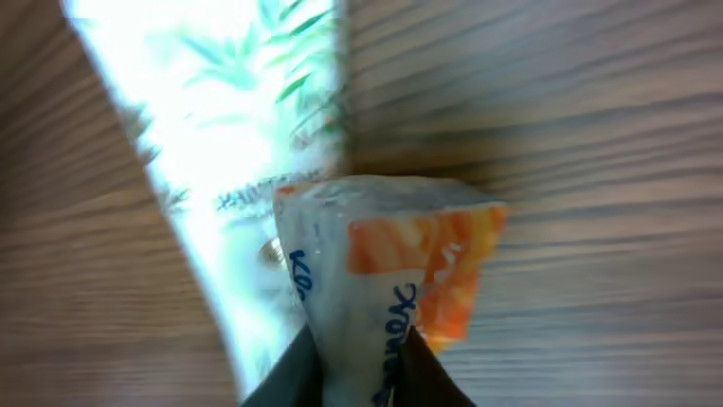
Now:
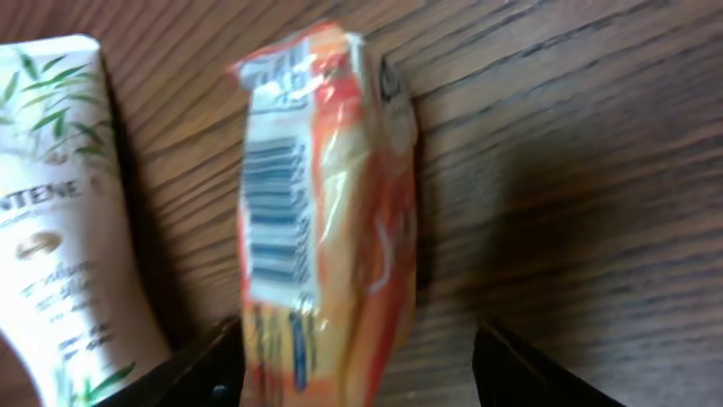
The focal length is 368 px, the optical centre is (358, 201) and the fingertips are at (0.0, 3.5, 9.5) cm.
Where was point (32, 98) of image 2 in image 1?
[272, 57]
